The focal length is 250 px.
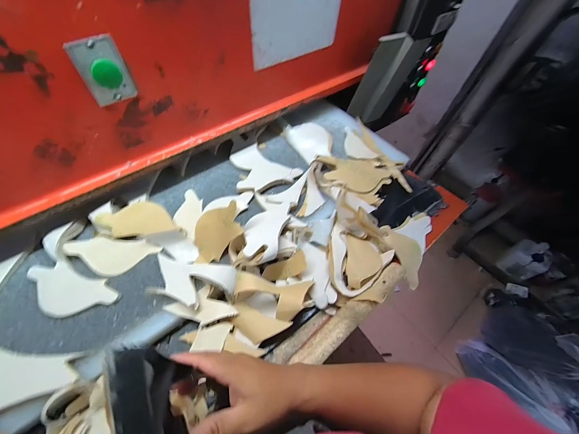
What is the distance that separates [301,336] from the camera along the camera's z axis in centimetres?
45.3

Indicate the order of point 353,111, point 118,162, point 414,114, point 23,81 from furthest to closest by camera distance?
point 414,114
point 353,111
point 118,162
point 23,81

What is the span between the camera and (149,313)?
0.439 meters

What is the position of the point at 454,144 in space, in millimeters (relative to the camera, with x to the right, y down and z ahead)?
(1081, -476, 1627)

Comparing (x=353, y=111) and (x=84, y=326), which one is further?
(x=353, y=111)

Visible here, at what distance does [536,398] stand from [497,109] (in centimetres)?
142.3

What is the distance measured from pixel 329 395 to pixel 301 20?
0.675m

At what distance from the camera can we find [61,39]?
1.079 feet

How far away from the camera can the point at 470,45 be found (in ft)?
4.010

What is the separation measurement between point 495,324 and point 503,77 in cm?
127.8

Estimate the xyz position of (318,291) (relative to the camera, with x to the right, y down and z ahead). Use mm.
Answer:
(57, 144, 483)

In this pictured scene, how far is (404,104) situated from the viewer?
957 mm

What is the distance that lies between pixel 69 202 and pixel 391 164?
71.7cm

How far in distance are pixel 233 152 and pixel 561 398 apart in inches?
64.43

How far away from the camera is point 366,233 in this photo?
0.547m

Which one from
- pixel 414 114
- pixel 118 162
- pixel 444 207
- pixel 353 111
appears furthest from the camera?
pixel 414 114

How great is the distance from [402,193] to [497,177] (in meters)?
1.381

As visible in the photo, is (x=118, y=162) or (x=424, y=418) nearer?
(x=424, y=418)

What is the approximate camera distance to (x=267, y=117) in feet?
2.089

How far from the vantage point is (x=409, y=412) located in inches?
11.30

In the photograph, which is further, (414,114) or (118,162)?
(414,114)

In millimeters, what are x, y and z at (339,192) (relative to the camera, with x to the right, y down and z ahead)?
(118, -59, 589)

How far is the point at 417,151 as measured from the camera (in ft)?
5.872
